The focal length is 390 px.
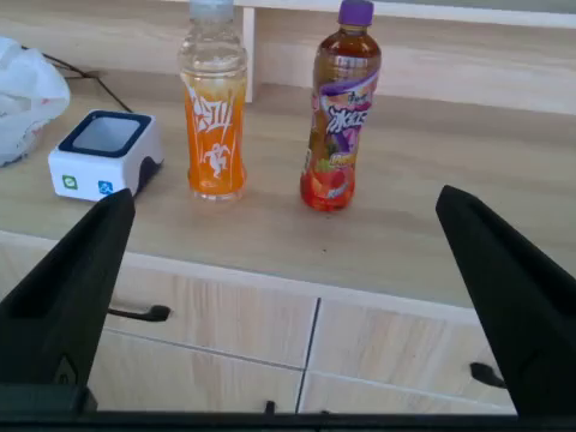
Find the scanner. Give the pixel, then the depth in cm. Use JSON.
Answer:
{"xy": [105, 151], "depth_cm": 42.8}

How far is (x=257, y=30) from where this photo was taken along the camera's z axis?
2.218ft

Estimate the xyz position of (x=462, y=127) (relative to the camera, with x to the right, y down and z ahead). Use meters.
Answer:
(0.277, -0.141, 0.646)

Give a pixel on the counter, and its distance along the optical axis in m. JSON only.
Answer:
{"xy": [406, 231], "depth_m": 0.450}

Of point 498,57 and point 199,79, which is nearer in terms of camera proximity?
point 199,79

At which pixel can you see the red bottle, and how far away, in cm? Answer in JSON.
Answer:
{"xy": [340, 114], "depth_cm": 38.3}

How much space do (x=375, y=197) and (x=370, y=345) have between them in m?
0.175

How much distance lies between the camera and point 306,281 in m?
0.381

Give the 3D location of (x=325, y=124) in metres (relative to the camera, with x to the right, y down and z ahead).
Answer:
(0.037, -0.092, 0.396)

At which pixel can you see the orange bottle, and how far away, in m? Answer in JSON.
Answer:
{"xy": [213, 108], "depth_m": 0.382}

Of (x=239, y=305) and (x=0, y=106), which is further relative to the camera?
(x=0, y=106)

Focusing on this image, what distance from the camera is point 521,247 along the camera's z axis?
0.098m

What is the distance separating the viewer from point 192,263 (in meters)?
0.392

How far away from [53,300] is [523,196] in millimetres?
570

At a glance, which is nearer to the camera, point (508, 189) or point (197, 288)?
point (197, 288)

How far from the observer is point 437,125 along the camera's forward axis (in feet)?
2.131

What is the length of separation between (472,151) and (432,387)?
1.097 feet

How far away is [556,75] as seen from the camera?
69.2 cm

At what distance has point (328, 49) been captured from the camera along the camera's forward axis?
0.362 metres

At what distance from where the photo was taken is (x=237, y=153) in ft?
1.405

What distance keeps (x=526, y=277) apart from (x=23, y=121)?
60.1 centimetres
